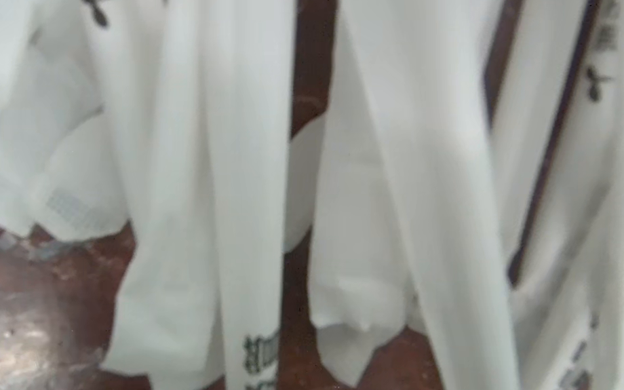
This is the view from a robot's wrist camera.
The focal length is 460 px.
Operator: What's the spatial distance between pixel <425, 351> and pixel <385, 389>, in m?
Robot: Just about 0.012 metres.
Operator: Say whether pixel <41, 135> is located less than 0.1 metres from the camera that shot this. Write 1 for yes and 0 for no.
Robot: 1
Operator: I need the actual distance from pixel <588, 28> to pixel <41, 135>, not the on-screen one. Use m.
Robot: It's about 0.091 metres.
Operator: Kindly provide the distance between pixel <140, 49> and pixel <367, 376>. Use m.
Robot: Close to 0.075 metres.
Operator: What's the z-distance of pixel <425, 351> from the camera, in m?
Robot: Roughly 0.101 metres from the viewpoint.
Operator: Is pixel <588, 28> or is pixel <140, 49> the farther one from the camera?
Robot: The farther one is pixel <588, 28>.
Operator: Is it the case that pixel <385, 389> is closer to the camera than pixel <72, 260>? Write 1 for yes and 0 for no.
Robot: 0
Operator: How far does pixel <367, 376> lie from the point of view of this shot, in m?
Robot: Close to 0.099 metres.
